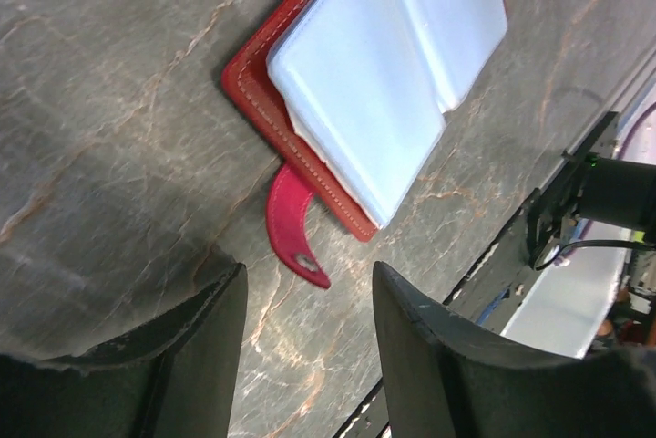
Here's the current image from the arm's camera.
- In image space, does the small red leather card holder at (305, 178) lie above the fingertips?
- Yes.
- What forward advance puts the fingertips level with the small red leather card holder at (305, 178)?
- 3.0 centimeters.
